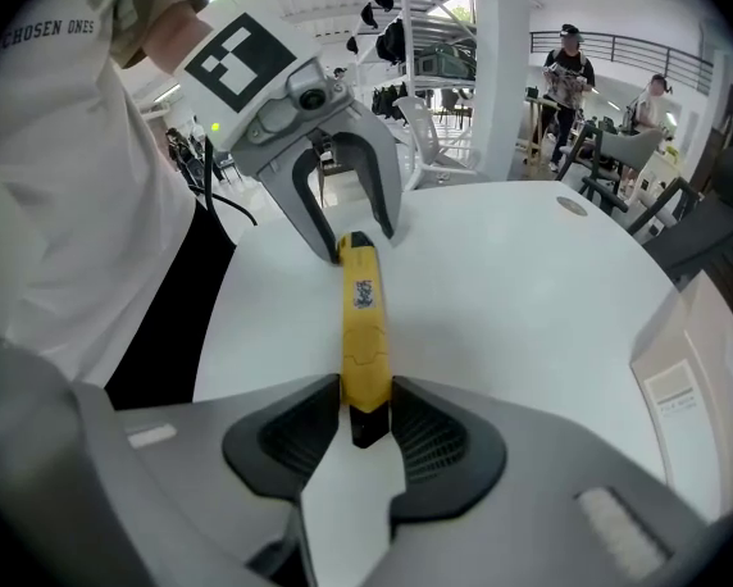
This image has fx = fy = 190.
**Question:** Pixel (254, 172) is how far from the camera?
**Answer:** 11.7 cm

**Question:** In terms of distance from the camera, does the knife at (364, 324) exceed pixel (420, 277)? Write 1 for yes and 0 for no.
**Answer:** 0

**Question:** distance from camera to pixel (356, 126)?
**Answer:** 11.5 cm

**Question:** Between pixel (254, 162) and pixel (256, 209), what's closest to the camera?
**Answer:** pixel (254, 162)

